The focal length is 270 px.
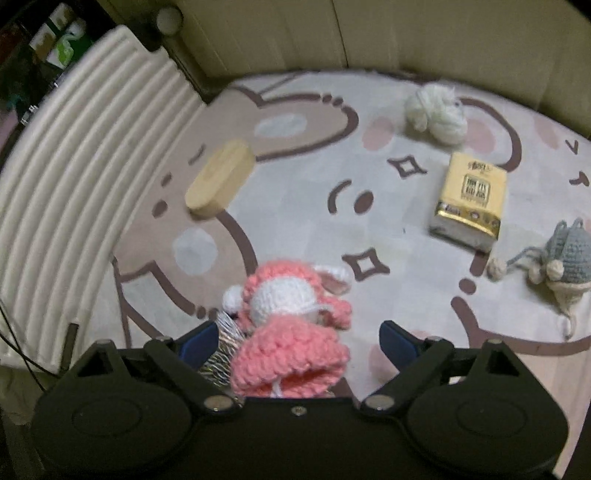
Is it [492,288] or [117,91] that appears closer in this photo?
[492,288]

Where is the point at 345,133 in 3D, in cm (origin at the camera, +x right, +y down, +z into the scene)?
(4.5, -12.3, 25.6)

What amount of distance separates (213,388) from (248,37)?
15.95 inches

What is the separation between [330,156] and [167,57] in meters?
0.279

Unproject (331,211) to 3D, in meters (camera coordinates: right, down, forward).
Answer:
(0.025, -0.037, 0.227)

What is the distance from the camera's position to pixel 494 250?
177mm

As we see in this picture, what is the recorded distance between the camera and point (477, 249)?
0.595ft

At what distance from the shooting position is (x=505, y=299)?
0.532 ft

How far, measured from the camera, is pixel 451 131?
20.1 centimetres

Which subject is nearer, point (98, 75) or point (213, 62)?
point (98, 75)

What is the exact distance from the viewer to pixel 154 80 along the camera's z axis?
0.898 feet

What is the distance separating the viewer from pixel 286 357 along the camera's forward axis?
114mm

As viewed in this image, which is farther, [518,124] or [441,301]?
[518,124]

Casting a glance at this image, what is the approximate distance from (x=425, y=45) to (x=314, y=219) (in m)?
0.240

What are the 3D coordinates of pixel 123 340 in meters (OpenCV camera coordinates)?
(-0.191, 0.091, 0.243)

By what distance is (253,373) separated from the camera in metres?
0.116

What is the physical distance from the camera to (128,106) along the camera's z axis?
0.850 feet

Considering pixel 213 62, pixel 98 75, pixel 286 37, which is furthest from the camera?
pixel 213 62

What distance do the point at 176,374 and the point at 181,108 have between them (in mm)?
395

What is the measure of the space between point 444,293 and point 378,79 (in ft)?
0.842

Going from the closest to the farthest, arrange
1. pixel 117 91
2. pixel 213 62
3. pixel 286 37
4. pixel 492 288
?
pixel 492 288
pixel 117 91
pixel 286 37
pixel 213 62

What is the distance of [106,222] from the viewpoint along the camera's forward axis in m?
0.290
